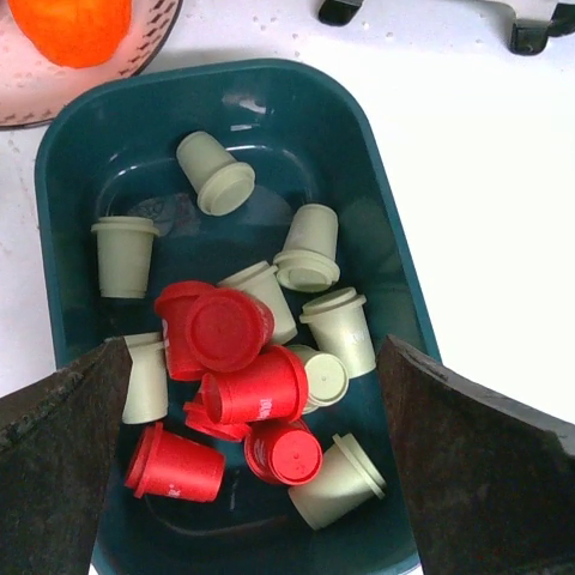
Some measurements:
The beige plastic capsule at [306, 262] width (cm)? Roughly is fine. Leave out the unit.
3
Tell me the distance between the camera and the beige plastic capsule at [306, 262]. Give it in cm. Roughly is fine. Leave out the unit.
25
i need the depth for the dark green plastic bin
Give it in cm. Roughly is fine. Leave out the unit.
27
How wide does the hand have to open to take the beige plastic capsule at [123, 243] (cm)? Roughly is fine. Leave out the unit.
3
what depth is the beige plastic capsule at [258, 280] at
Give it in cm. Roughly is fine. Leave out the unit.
24
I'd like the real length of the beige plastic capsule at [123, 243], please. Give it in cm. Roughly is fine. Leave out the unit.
4
